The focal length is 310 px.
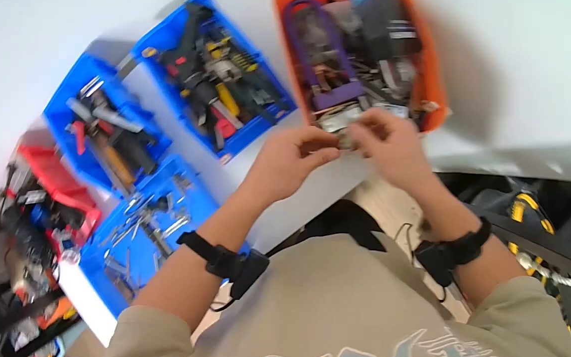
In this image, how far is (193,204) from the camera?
2.302ft

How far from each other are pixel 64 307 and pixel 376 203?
1456mm

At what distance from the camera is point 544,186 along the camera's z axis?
0.63m

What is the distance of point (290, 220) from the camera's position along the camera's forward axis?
0.69m

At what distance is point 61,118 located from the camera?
0.63 metres

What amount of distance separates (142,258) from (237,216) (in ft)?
1.59

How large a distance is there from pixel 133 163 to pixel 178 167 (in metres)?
0.11

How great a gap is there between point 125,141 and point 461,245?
723 millimetres

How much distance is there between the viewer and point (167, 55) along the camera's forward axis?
1.909 ft

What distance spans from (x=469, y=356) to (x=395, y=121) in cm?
29.0

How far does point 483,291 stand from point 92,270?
2.857ft

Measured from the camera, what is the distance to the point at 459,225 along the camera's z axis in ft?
1.16

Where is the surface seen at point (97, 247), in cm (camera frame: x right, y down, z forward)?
(-50.9, 16.5, 70.6)

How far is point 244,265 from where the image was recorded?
1.276 feet

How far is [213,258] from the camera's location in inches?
13.94

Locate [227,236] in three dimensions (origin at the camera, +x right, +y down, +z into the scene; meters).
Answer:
(-0.071, 0.069, 0.369)

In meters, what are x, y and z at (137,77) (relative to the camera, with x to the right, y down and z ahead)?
(-0.364, -0.262, 0.678)

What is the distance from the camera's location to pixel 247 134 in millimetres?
628
